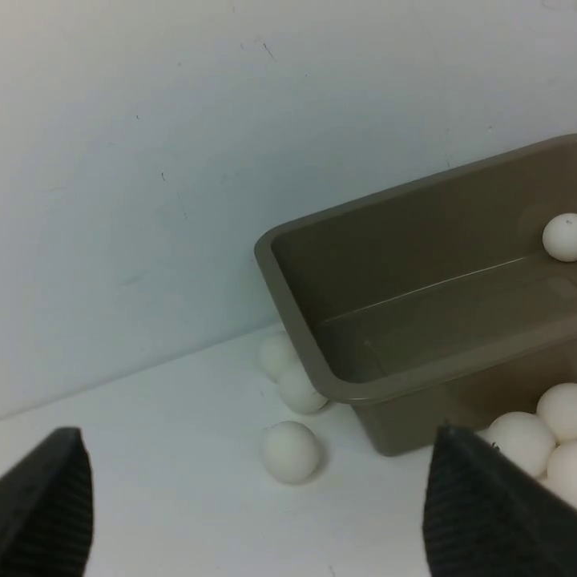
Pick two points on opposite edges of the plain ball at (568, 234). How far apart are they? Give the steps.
Physical size: about 4.1 cm
Edges: (568, 213), (568, 261)
Apparent size = 261 - 213 = 48 px
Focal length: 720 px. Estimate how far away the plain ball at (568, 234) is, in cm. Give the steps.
Distance = focal length * physical size / apparent size = 720 * 4.1 / 48 = 61.5 cm
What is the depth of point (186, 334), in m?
0.660
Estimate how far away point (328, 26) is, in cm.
54.1
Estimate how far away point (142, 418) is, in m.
0.615
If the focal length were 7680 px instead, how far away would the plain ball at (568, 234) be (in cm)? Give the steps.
Distance = focal length * physical size / apparent size = 7680 * 4.1 / 48 = 656.0 cm
